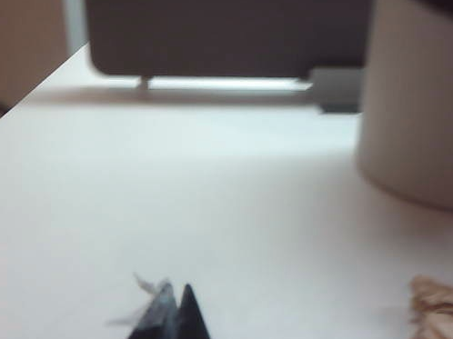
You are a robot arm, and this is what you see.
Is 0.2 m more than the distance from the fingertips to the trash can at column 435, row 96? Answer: no
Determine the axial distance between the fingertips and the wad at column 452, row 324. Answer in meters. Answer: 0.125 m
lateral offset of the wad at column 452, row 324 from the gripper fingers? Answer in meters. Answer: right 0.170 m
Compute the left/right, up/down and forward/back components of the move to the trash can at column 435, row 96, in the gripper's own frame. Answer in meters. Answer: right 0.217 m, down 0.084 m, forward 0.309 m
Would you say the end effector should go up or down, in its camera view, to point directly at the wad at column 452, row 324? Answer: down
